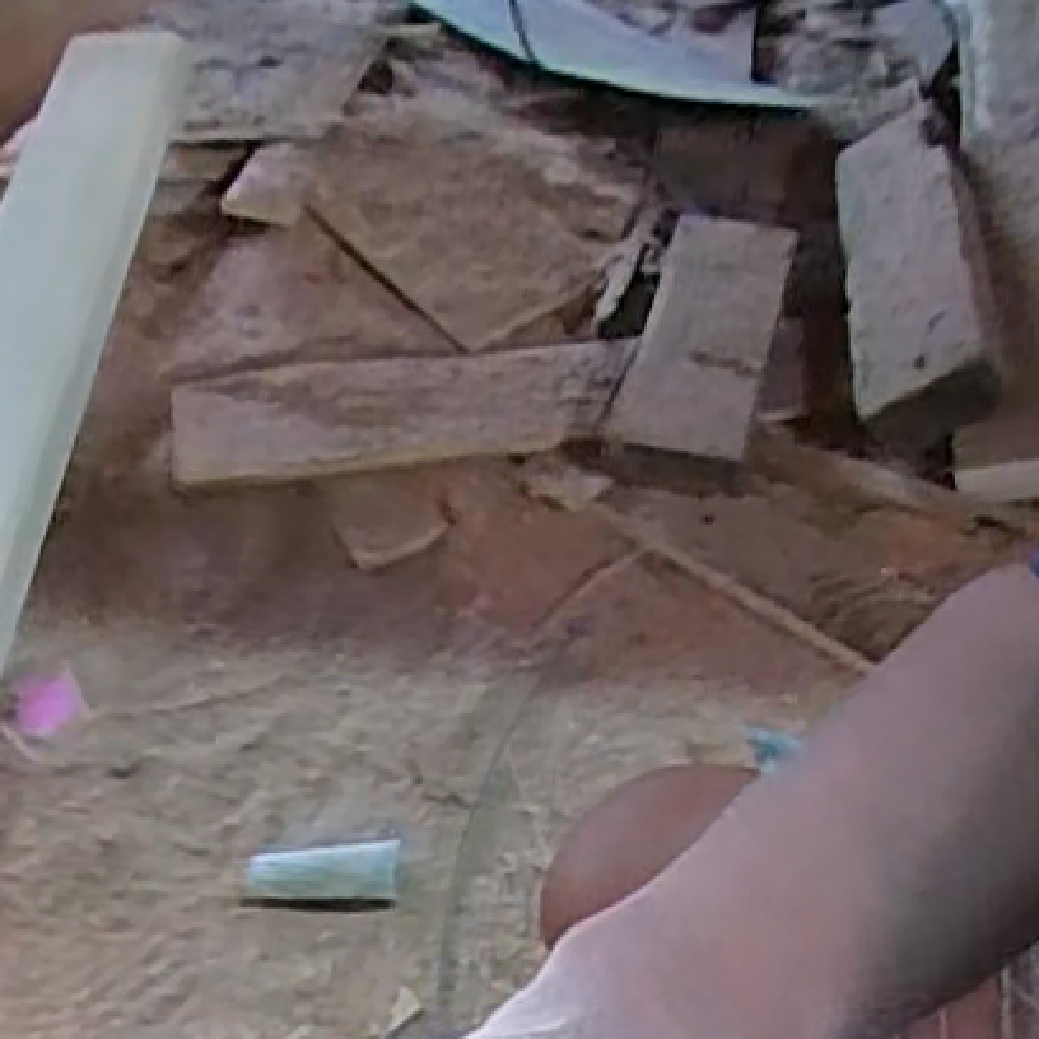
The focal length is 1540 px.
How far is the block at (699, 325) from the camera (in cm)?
137.2
